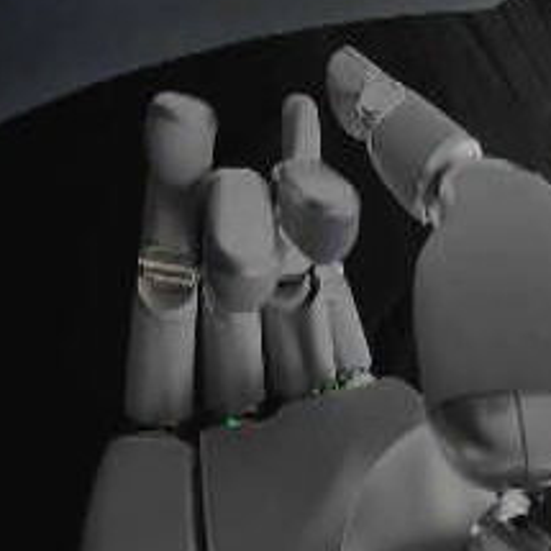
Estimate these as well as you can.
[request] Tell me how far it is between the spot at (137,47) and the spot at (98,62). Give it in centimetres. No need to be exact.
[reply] 3 centimetres
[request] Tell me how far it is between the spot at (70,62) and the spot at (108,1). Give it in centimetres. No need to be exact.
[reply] 5 centimetres
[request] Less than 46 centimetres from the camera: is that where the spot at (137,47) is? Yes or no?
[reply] yes
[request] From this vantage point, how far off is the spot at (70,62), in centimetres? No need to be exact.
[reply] 21 centimetres
